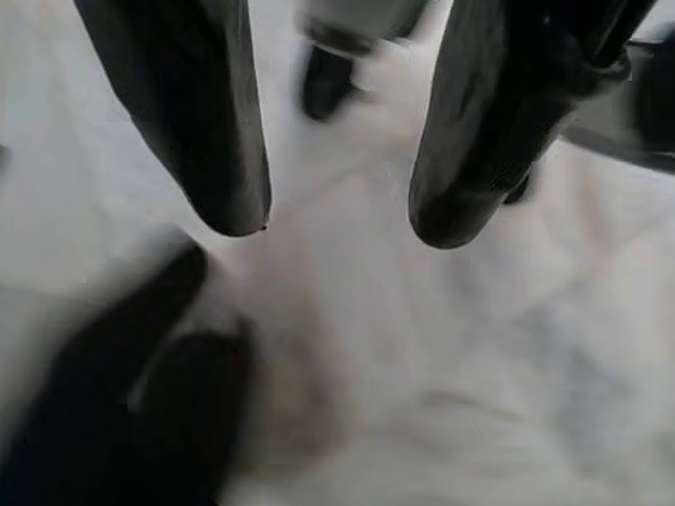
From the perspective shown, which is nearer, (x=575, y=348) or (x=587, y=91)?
(x=587, y=91)

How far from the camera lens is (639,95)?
1.040ft

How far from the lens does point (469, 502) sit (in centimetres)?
72.1

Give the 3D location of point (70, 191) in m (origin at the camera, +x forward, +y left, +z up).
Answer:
(0.590, 0.319, 0.074)

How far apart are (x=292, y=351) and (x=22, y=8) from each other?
0.52 meters

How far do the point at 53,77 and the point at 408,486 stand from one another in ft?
2.30

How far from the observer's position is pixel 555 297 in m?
0.66

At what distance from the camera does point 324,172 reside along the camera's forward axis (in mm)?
607

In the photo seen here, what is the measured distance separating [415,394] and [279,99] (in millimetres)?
409

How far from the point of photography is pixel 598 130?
0.35 metres

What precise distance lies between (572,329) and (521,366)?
85 millimetres

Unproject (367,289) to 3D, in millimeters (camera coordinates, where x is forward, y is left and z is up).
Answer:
(621, -37, -45)

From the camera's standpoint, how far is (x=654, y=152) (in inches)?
12.93

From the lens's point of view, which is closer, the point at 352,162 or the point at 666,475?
the point at 352,162

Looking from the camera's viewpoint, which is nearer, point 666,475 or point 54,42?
point 54,42

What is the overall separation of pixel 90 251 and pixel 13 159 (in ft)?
0.47

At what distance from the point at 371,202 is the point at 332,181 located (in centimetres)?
5.5

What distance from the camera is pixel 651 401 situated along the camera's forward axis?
740 millimetres

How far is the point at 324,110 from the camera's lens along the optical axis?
60.3 centimetres

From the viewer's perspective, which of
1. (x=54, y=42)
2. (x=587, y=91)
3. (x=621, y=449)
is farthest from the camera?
(x=621, y=449)

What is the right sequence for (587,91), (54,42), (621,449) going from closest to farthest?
(587,91) < (54,42) < (621,449)

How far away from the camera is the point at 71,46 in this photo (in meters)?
0.59

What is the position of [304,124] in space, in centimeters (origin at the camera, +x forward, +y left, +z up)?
(60.0, 3.9, 15.3)
